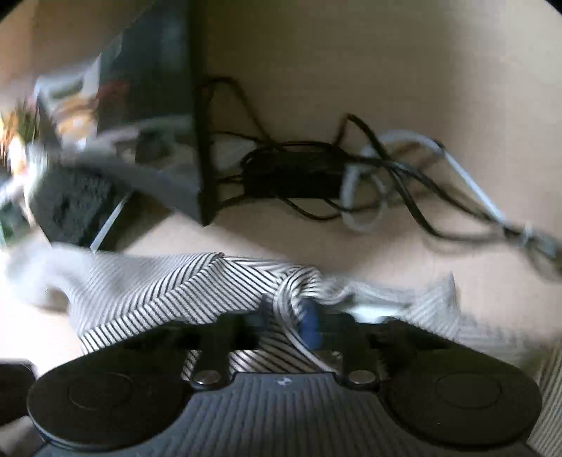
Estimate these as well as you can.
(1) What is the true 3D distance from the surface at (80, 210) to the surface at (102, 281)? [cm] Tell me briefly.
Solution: A string stretched from the surface at (80, 210) to the surface at (102, 281) would measure 17 cm.
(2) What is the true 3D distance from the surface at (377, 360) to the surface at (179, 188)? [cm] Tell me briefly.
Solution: A string stretched from the surface at (377, 360) to the surface at (179, 188) would measure 10 cm.
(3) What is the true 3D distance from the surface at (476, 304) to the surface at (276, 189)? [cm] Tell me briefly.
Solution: A string stretched from the surface at (476, 304) to the surface at (276, 189) would measure 22 cm.
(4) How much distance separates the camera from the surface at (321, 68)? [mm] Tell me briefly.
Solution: In this image, the depth of the surface at (321, 68) is roughly 234 mm.
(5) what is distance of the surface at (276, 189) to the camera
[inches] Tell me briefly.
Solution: From the viewpoint of this photo, the surface at (276, 189) is 11 in away.
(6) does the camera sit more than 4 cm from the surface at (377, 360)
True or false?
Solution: True
